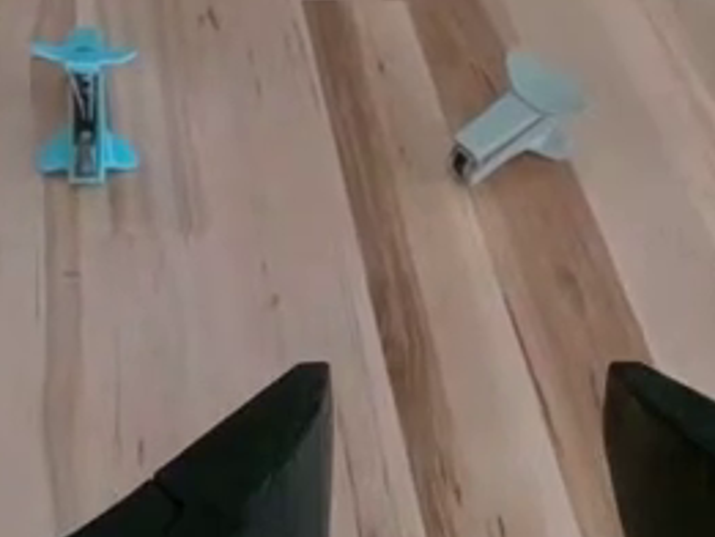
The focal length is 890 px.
Prompt: From the camera, how far is the loose removers seen at (83, 108), in inches?
Response: approx. 11.1 inches

Prompt: how far the loose removers seen at (83, 108) from pixel (47, 467)
Measure in inches.
Response: approx. 4.4 inches

Prompt: Is it pixel (47, 467) or pixel (176, 34) that's farther from the camera?
Response: pixel (176, 34)

Prompt: Okay, pixel (532, 373) versus pixel (442, 72): which one's closer to the camera?
Response: pixel (532, 373)

